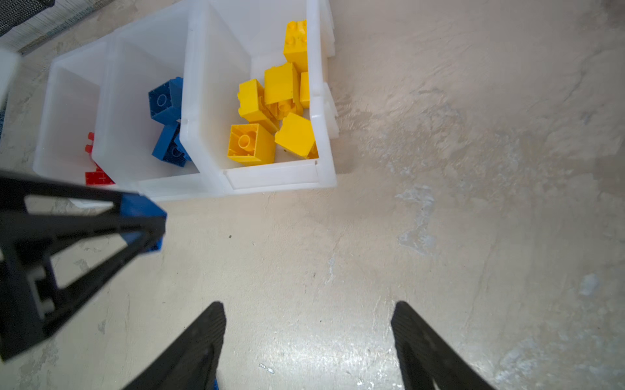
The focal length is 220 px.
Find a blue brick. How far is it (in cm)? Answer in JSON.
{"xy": [166, 96], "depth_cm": 24.3}
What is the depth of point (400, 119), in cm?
21.5
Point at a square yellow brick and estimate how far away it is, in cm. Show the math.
Location: (281, 77)
Opposite edges: (264, 93), (299, 89)
Apparent span = sqrt((299 - 264)^2 + (93 - 89)^2) = 35 px
True span: about 3.5 cm
Distance = focal length * true span / apparent span = 220 * 3.5 / 35 = 22.0 cm
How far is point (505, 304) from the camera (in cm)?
17.1
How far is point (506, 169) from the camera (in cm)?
18.3
